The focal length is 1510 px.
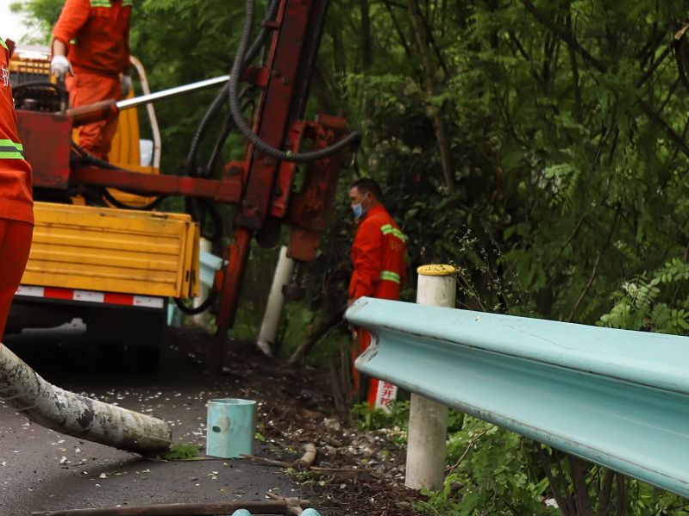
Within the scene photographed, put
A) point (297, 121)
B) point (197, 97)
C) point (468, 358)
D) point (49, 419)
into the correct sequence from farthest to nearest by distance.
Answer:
point (197, 97)
point (297, 121)
point (49, 419)
point (468, 358)

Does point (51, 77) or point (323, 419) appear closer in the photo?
point (323, 419)

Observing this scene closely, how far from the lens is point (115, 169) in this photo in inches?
433

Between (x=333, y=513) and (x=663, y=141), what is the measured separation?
6192mm

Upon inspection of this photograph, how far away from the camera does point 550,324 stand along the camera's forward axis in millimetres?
3821

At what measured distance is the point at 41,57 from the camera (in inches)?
525

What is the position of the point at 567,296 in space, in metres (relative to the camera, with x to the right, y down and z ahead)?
(1.17, 0.20, 8.15)

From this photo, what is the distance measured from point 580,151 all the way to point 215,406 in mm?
3424

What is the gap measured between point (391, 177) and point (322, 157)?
342cm

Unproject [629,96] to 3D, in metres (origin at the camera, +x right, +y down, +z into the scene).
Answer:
(1.80, -1.03, 9.78)

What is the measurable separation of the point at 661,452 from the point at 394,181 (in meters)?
11.0

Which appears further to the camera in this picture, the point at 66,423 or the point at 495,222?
the point at 495,222

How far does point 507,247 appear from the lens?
1134cm

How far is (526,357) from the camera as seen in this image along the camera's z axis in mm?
3815

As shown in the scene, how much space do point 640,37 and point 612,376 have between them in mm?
8864

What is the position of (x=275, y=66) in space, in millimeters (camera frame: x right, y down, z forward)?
(-495, -1381, 10858)

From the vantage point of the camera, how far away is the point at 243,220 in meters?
11.1

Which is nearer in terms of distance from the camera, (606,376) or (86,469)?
(606,376)

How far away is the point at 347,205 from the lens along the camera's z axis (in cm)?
1507

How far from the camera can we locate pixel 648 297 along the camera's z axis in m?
5.35

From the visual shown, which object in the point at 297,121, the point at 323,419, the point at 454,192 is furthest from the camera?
the point at 454,192

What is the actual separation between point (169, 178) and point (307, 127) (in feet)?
3.58

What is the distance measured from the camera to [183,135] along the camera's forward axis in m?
20.4
